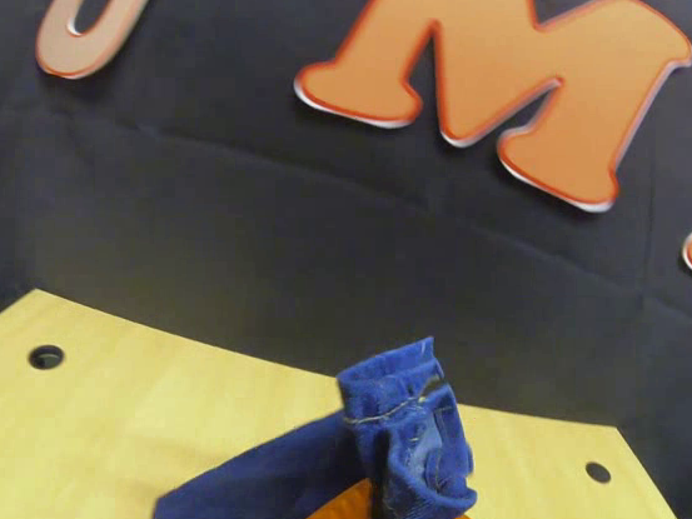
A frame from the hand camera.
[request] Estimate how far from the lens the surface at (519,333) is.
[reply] about 19.2 in
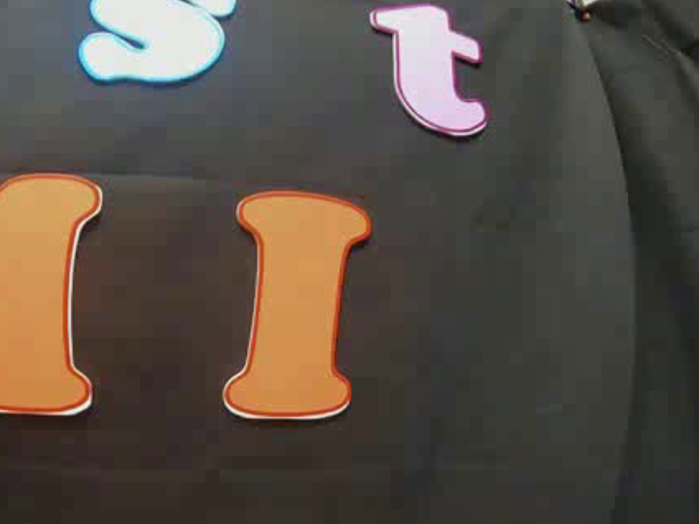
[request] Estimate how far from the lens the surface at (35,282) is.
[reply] about 19.7 in
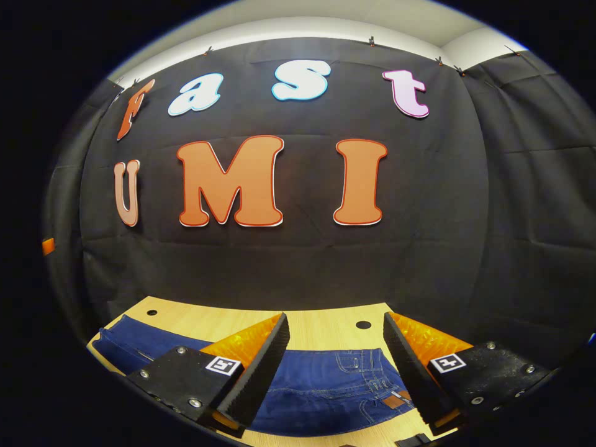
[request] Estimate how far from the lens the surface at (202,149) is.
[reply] about 21.6 in
